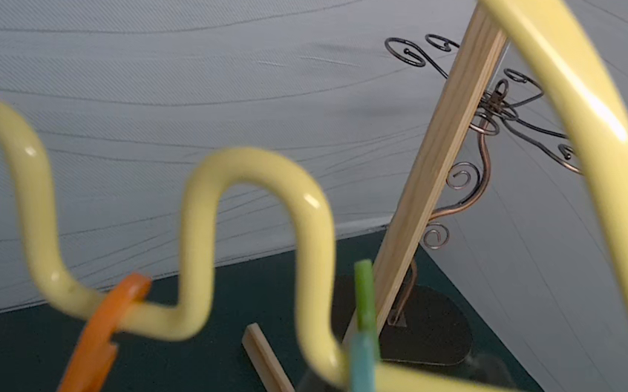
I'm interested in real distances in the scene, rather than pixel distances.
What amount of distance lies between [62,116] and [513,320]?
2.045 ft

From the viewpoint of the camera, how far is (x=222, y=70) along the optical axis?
0.530m

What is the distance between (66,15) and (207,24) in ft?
0.371

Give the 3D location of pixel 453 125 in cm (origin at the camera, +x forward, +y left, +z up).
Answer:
(32.4, -9.5, 4.5)

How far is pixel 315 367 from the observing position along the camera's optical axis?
0.303ft

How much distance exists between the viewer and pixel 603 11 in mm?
569

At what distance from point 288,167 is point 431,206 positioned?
27.1cm

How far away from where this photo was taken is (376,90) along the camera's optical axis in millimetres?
653

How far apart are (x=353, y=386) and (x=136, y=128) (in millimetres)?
487

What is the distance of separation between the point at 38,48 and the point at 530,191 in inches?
23.55

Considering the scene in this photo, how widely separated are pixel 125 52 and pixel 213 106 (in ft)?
0.345

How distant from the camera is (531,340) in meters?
0.718

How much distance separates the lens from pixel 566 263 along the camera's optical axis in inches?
25.76

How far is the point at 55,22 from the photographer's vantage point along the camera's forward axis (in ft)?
1.419

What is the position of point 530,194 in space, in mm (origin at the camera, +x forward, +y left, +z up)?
(691, -315, 0)

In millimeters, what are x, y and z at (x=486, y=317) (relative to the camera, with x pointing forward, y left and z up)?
(781, -272, -174)

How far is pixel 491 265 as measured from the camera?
76.2 centimetres

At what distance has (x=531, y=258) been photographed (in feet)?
2.300
